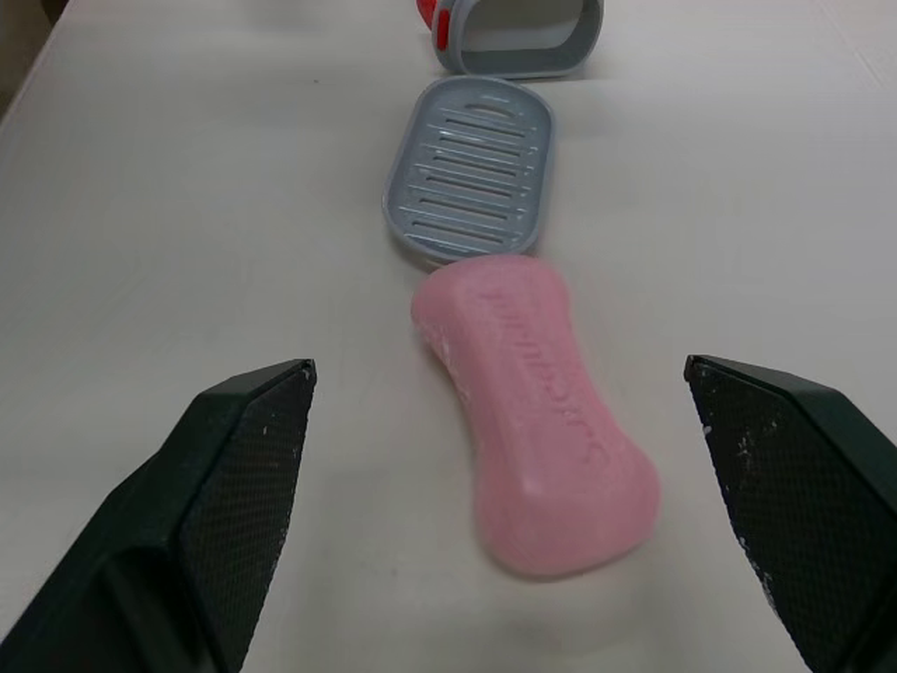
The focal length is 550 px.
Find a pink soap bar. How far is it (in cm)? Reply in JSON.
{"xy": [568, 491], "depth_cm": 12.8}
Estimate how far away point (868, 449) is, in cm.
6.4
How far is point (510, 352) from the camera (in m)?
0.14
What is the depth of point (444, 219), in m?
0.19
